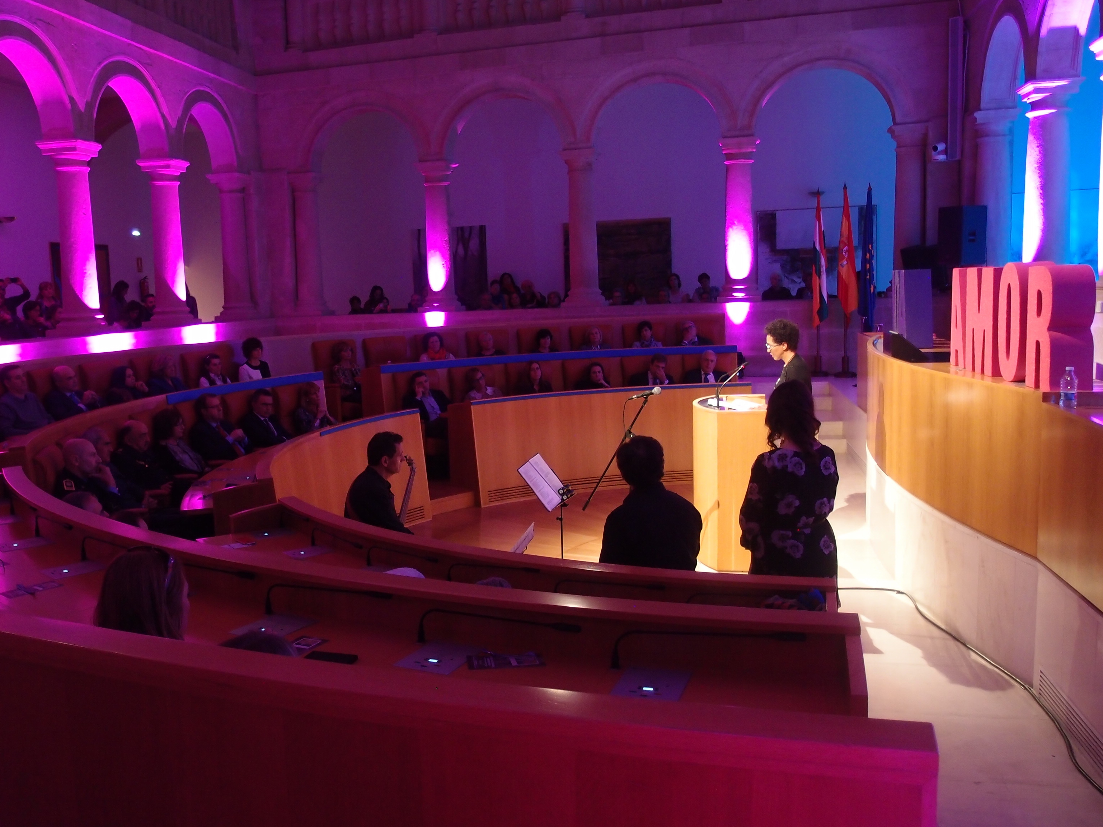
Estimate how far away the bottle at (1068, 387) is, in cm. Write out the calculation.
Opposite edges: (1069, 365), (1067, 407)
Physical span ≈ 16.0 cm
Span in pixels = √((1069 − 1067)² + (407 − 365)²) = 42 px
Focal length ≈ 1060 px
Depth = focal length × physical span ÷ span in pixels = 1060 × 16.0 ÷ 42 = 403.8 cm
